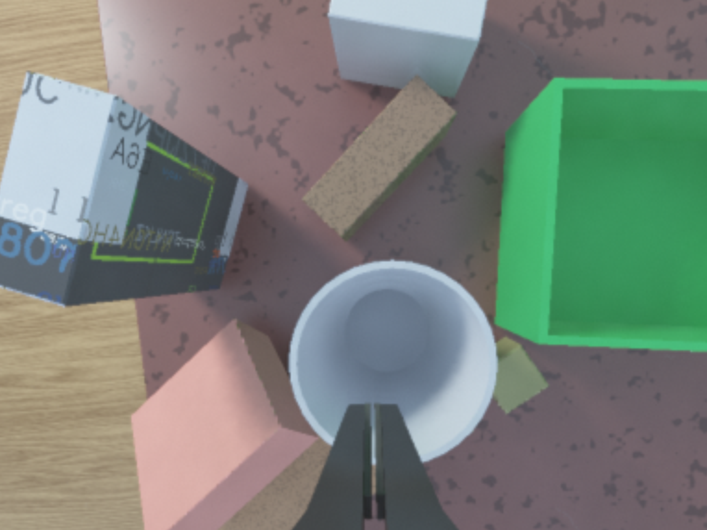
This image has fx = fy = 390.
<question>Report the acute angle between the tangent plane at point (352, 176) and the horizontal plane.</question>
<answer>approx. 0 degrees</answer>
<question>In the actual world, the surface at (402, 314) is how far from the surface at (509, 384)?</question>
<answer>approx. 7.6 cm</answer>
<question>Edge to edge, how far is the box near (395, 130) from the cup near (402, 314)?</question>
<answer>approx. 2.8 cm</answer>
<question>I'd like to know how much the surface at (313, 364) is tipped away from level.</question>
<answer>approx. 82 degrees</answer>
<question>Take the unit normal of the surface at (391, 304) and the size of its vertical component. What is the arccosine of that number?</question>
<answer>approx. 0 degrees</answer>
